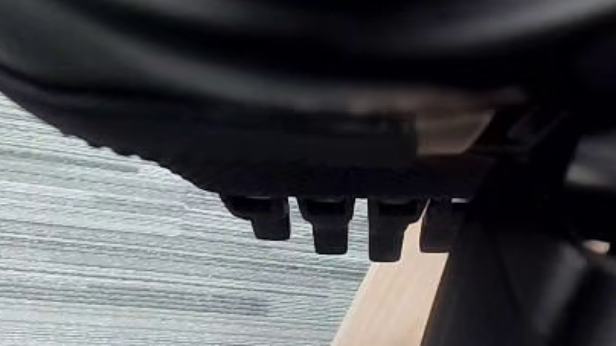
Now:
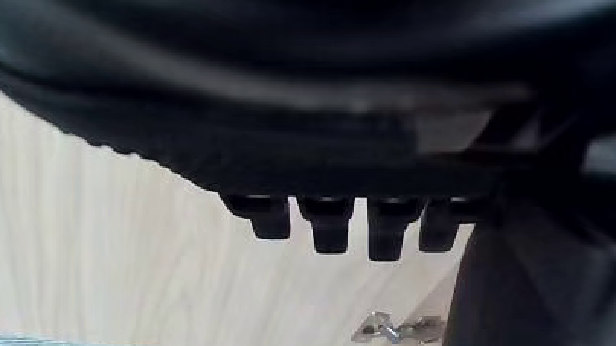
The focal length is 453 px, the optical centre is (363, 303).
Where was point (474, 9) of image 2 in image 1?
on the gripper
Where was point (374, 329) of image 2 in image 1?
out of view
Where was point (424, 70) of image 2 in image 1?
on the gripper
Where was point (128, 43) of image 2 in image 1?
on the gripper
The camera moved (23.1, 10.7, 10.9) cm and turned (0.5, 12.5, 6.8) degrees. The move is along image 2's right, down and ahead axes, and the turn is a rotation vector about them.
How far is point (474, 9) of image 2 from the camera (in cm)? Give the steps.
Match in image 1: it moves with the camera, so can't triangulate
Estimated depth ≈ 3.9 cm
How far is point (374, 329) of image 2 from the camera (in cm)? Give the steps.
Match in image 1: out of view, so can't triangulate
Estimated depth ≈ 46.9 cm
